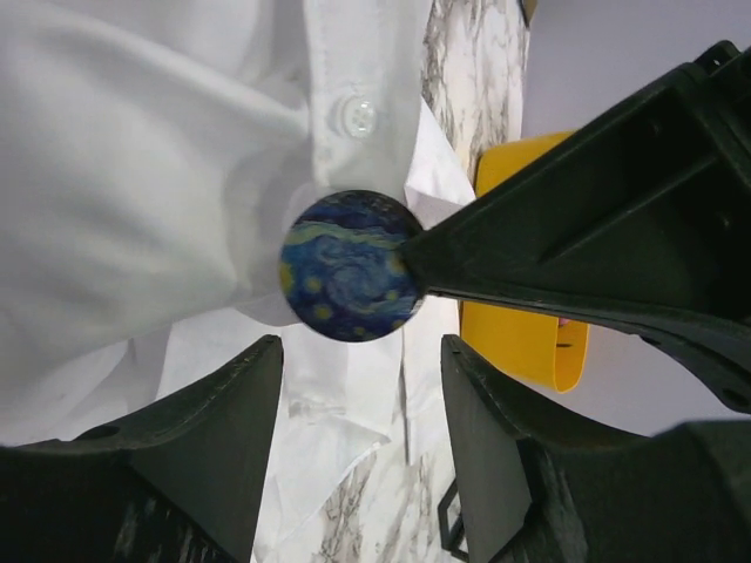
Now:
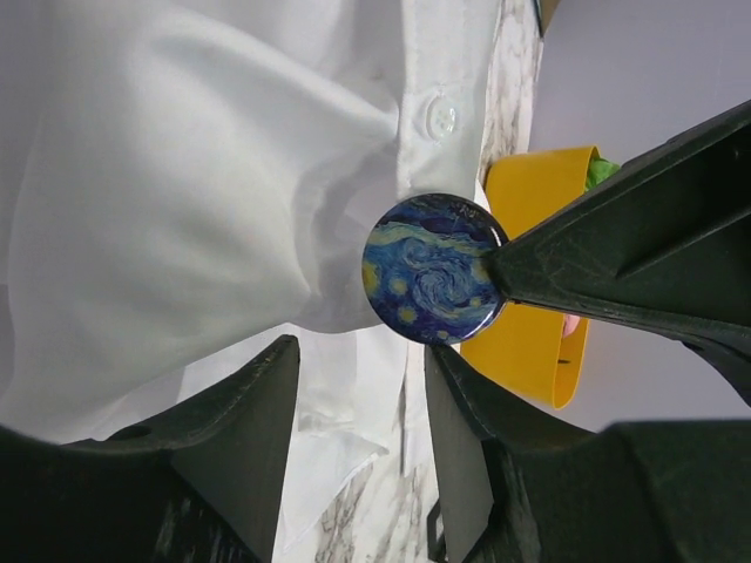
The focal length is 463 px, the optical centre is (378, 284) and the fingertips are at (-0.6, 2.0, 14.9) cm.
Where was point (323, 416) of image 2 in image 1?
[312, 402]
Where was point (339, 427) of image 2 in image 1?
[329, 412]
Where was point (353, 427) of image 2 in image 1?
[345, 412]
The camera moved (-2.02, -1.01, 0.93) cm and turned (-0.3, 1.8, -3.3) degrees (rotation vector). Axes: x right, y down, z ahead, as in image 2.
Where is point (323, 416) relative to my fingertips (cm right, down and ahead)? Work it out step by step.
Same point in image 1: (312, 402)
Lens distortion: small
Without the rotation = (312, 402) rotated by (0.3, -1.8, 3.3) degrees = (291, 396)
Shift in x = 291 - 323 = -32 px
Pixels from centre = 291 - 378 = -87 px
Depth = (focal length * move right - pixels from centre * move ahead) / shift = (463 * (-2.02) - (-87) * 0.93) / (-32) = (-935.26 - (-80.91)) / (-32) = -854.35 / (-32) = 26.7 cm
Right of the camera = (x - centre x) * depth / focal length = (323 - 378) * 26.7 / 463 = -3.2 cm
Down from the camera = (y - centre y) * depth / focal length = (416 - 284) * 26.7 / 463 = 7.6 cm
From the fingertips = (right, down, depth) - fingertips = (-3.2, 7.6, 26.7) - (-0.6, 2.0, 14.9) = (-2.6, 5.6, 11.8) cm
Between the fingers? no
